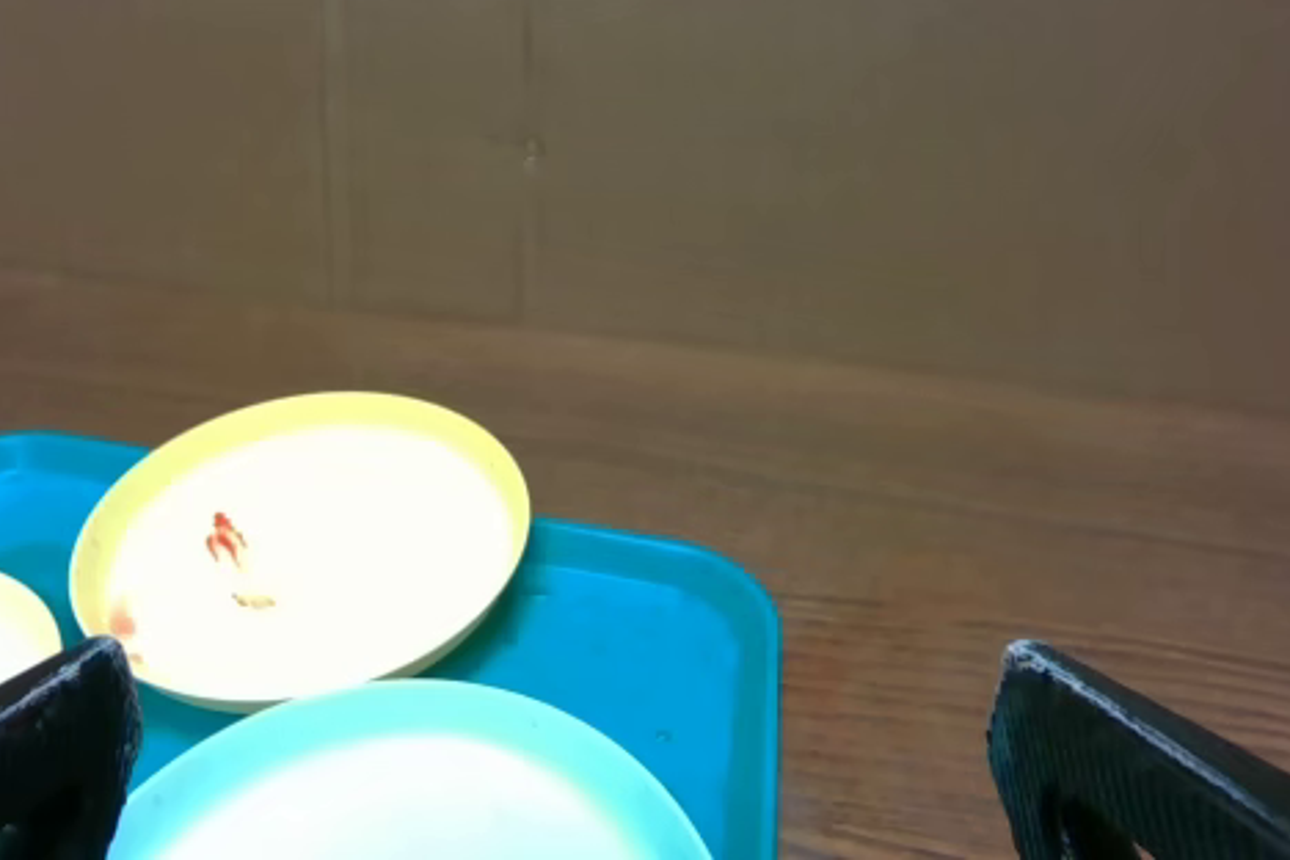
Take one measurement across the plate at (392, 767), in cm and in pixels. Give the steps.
Actual span ~ 14.5 cm
Edge pixels: (164, 770), (646, 770)
Span in the image = 646 - 164 = 482 px
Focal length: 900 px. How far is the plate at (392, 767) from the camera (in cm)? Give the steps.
Distance from the camera = focal length * actual span / span in the image = 900 * 14.5 / 482 = 27.1 cm
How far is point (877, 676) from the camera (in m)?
0.347
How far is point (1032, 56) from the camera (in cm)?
52.4
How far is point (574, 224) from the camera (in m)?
0.623
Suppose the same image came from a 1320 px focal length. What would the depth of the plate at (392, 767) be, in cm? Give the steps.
Distance from the camera = focal length * actual span / span in the image = 1320 * 14.5 / 482 = 39.7 cm
